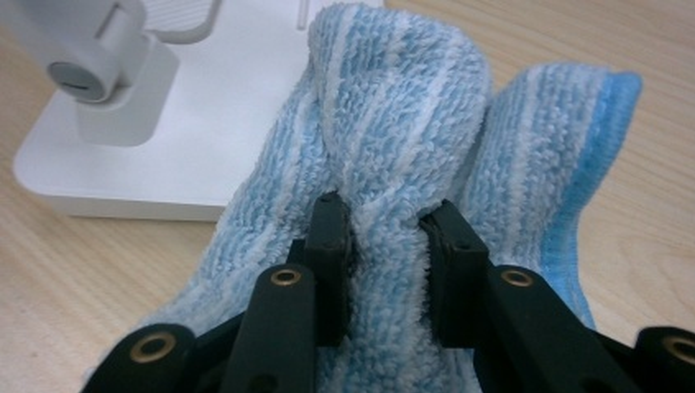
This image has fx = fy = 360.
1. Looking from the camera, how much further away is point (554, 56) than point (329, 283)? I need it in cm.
11.7 cm
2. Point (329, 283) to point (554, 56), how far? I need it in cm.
18.6 cm
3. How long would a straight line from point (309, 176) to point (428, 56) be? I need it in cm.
4.2 cm
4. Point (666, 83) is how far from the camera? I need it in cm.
18.2 cm
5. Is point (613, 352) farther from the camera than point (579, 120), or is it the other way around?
point (579, 120)
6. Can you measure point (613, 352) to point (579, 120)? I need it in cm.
5.0 cm
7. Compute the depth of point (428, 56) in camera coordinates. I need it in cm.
8.7 cm
